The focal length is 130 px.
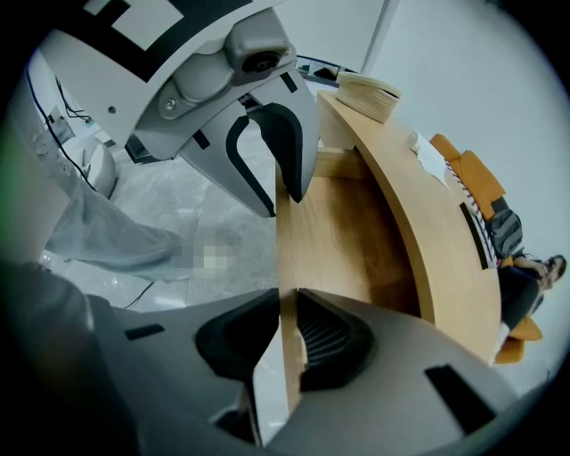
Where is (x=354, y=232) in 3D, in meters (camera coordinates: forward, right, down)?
(0.199, 0.102, 0.012)

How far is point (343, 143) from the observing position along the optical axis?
251 millimetres

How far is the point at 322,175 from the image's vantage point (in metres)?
0.241

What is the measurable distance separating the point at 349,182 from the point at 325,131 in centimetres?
21.9

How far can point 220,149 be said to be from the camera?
7.3 centimetres

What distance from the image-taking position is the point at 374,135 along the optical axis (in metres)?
0.207

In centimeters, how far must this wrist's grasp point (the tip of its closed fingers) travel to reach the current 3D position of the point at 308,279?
6.7

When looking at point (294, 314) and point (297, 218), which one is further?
point (297, 218)

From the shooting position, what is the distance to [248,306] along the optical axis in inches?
2.61

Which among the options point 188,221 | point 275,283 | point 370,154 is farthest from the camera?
point 188,221

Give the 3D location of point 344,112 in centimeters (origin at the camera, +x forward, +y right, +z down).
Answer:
(24.9, 12.7, -26.4)

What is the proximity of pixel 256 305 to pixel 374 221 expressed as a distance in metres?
0.224

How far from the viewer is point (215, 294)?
42.2cm

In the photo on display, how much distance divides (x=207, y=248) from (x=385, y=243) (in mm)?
581

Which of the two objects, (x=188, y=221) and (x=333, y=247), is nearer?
(x=333, y=247)

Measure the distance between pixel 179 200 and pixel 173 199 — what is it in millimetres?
48

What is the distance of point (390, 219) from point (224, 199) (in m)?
0.648

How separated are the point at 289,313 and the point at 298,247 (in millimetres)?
92

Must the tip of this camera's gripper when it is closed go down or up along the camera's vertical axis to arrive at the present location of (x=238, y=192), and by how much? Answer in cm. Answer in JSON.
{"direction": "up", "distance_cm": 7.8}

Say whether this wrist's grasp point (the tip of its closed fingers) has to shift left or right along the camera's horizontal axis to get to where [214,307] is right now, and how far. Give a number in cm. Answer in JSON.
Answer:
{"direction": "left", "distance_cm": 3.3}

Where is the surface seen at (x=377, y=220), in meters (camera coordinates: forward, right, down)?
(0.211, 0.152, -0.007)

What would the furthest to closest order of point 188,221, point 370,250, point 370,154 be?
point 188,221 → point 370,250 → point 370,154

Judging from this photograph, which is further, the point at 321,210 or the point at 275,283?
the point at 275,283

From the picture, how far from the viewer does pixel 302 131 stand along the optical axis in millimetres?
93

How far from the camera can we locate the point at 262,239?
54.8 centimetres

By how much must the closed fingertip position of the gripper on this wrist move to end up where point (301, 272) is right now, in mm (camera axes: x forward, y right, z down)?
(60, 21, 9)

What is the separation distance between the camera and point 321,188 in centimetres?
23.0
